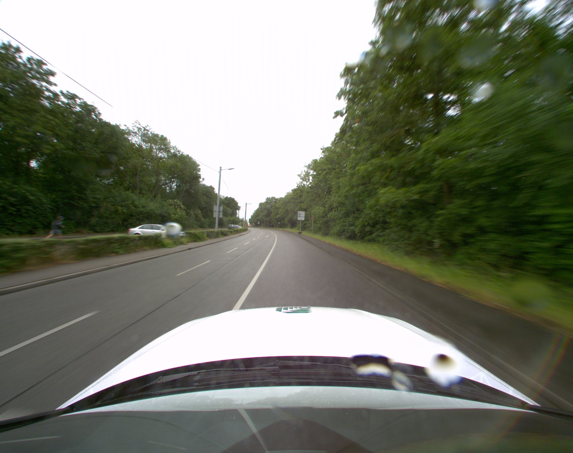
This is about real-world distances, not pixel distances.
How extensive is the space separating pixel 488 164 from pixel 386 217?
809 cm

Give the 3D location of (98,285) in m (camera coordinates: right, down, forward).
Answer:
(-5.20, 1.61, 5.81)

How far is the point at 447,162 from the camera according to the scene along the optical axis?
593 cm

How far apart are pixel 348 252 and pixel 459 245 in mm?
4812

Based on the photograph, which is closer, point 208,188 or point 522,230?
point 522,230

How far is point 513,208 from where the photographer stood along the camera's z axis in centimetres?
592

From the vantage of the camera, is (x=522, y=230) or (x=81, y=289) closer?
(x=81, y=289)

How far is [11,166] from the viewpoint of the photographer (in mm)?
22620

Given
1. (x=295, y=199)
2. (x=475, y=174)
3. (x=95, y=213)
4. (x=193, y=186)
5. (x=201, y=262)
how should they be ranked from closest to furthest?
(x=475, y=174)
(x=201, y=262)
(x=95, y=213)
(x=295, y=199)
(x=193, y=186)

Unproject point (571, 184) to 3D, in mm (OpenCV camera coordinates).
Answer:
(5635, -806, 4297)

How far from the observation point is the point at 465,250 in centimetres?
748

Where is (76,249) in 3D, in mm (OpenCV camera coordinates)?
(-8509, 954, 8527)

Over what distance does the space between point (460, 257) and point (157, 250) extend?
48.7 ft

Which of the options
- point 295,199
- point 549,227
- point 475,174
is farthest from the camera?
point 295,199

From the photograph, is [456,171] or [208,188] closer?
[456,171]

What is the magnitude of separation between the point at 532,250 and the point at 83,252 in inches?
584

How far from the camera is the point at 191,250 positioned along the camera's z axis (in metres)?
13.9

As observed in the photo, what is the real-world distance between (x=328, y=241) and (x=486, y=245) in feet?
42.2

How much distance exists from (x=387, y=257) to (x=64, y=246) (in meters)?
12.4

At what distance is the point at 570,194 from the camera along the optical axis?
13.8ft

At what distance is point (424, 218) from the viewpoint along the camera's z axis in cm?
969

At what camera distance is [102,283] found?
6007mm

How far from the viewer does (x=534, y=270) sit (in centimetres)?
563
